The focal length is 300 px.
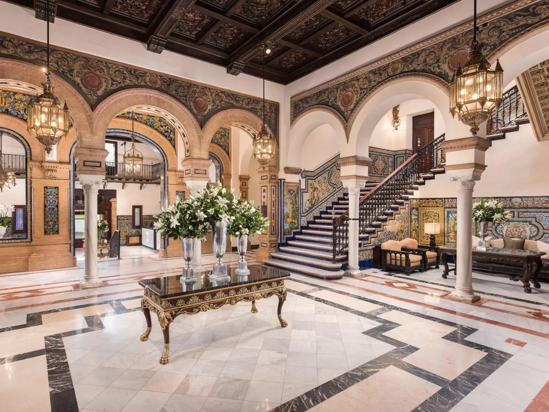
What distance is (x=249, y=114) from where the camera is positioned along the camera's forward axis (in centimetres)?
821

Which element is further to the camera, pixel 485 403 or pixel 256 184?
pixel 256 184

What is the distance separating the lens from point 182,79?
706 cm

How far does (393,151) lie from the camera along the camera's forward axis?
12572mm

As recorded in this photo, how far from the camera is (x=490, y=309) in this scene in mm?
4943

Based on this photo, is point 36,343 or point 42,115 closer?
point 36,343

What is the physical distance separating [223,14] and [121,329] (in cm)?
571

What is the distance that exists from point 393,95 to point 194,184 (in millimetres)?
4914

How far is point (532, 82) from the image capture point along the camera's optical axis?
23.0ft

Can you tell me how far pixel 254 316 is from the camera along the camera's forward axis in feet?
15.0

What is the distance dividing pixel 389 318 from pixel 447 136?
335 cm

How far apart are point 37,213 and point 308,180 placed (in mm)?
8247

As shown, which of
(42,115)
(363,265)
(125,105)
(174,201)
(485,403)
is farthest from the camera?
(174,201)

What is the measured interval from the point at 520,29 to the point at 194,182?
21.7 feet

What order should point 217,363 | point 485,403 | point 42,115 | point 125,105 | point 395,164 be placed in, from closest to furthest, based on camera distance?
point 485,403, point 217,363, point 42,115, point 125,105, point 395,164

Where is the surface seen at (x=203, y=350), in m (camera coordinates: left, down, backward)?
(0.82, 1.67, -3.44)

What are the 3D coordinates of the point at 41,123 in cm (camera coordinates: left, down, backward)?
(338, -119, -425)

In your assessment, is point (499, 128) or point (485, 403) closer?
point (485, 403)

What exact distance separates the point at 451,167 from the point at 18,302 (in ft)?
26.2

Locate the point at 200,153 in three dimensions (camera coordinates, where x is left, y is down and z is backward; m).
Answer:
(1.84, -1.30, -7.35)

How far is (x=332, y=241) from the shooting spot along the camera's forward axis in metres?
8.20

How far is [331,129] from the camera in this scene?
450 inches

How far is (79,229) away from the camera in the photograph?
1395cm
